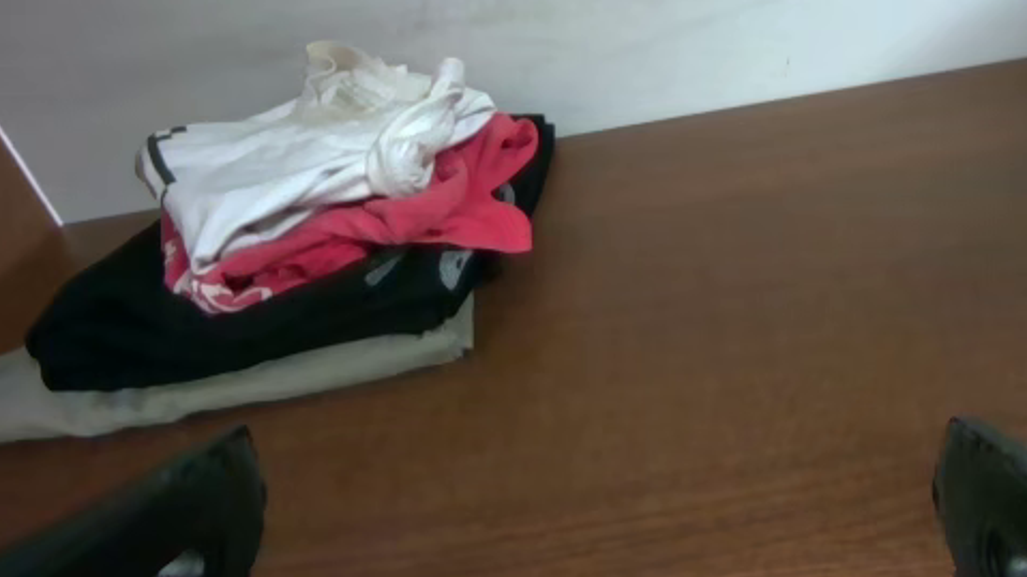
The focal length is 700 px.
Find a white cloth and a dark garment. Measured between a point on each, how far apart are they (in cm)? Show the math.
White cloth: at (341, 146), depth ≈ 39.1 cm
Dark garment: at (123, 335), depth ≈ 38.5 cm
Gap in the image plane ≈ 16.1 cm
Depth gap = 39.1 − 38.5 = 0.6 cm
Straight-line distance = √(gap in the image plane² + depth gap²) = √(16.1² + 0.6²) = 16.1 cm
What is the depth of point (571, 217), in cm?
50.2
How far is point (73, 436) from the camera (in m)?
0.387
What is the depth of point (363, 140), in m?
0.388
